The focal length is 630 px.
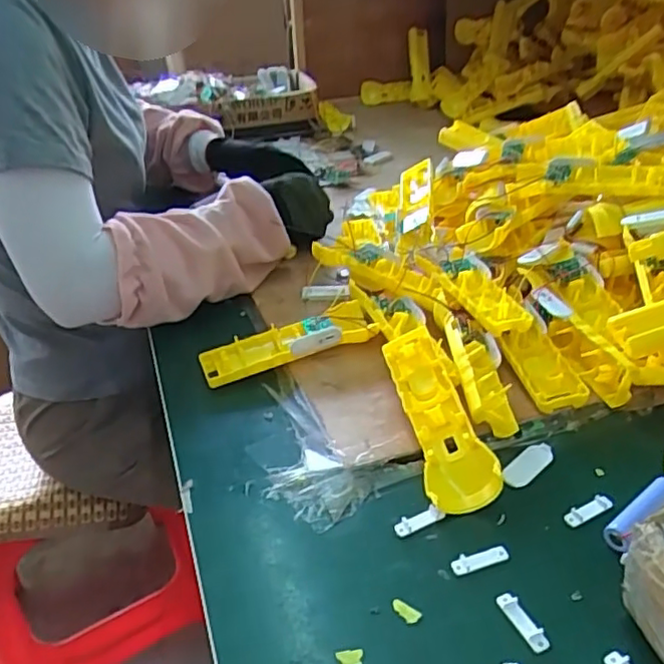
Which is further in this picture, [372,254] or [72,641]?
[72,641]

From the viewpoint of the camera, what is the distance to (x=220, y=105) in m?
1.117

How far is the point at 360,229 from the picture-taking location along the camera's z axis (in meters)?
0.814

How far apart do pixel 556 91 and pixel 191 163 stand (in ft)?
2.274

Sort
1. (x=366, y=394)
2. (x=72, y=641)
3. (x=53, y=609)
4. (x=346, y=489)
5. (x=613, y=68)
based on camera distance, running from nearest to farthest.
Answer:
(x=346, y=489)
(x=366, y=394)
(x=72, y=641)
(x=613, y=68)
(x=53, y=609)

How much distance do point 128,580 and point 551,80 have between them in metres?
1.338

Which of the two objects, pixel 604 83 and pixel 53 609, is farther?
pixel 53 609

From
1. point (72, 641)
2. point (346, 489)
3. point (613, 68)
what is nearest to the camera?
point (346, 489)

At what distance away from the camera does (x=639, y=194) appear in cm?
65.0

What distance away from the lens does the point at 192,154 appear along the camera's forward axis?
91.8cm

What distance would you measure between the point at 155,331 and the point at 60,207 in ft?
0.498

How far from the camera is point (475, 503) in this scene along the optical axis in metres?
0.443

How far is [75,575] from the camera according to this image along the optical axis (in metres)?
1.336

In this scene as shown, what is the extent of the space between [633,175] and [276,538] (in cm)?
51.5

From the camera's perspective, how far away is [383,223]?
81.0 cm

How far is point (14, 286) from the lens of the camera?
72.2 centimetres

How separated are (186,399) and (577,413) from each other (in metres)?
0.342

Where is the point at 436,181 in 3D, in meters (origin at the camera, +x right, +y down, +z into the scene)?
(0.135, -0.194, 0.815)

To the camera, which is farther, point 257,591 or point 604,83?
point 604,83

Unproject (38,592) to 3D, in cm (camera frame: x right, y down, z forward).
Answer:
(-61.4, 54.5, 132.8)

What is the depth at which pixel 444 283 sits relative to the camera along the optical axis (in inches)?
24.66

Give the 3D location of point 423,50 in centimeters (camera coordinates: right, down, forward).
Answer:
(19.8, -60.6, 136.6)

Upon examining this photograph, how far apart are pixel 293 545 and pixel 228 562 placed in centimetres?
4.4
